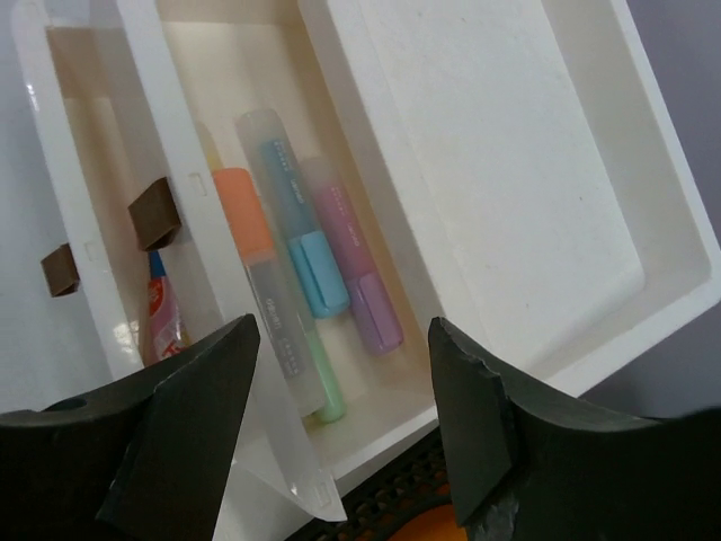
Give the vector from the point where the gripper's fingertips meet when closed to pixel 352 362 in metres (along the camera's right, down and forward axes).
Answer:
(0.001, 0.033, 0.107)

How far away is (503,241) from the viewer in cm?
22.0

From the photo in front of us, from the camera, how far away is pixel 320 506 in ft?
0.519

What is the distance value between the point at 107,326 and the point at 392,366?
5.89 inches

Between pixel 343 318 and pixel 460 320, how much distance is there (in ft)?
0.284

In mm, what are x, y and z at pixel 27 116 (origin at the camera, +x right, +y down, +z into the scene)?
(-253, -122, 331)

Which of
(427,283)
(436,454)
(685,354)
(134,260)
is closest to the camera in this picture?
(427,283)

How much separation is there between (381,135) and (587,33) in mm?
190

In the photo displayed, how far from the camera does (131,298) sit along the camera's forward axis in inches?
8.60

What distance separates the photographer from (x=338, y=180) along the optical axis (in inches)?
9.85

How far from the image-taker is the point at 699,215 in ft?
0.871

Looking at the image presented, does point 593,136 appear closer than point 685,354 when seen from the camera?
Yes

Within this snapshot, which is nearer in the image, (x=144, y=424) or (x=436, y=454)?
(x=144, y=424)

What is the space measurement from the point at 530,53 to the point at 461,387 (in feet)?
0.795

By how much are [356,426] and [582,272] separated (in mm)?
153

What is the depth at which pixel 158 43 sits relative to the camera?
161mm

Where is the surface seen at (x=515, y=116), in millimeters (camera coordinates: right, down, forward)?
(87, -90, 246)

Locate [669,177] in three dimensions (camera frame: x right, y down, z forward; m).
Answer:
(0.191, -0.062, 0.269)

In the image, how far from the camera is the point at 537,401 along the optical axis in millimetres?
77

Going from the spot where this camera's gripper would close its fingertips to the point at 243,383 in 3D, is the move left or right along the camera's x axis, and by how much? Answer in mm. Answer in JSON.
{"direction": "left", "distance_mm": 29}

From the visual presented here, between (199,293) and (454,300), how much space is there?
103 mm

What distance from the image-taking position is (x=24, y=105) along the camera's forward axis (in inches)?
13.04

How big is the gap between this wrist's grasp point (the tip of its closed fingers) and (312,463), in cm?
5.4

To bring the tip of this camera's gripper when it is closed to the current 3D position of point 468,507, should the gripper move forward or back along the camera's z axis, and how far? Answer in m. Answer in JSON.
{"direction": "back", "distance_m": 0.050}

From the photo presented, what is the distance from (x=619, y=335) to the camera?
23.2 cm

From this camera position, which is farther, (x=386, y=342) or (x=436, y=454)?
(x=436, y=454)

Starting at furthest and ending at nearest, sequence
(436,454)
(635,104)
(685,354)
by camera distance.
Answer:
1. (436,454)
2. (685,354)
3. (635,104)
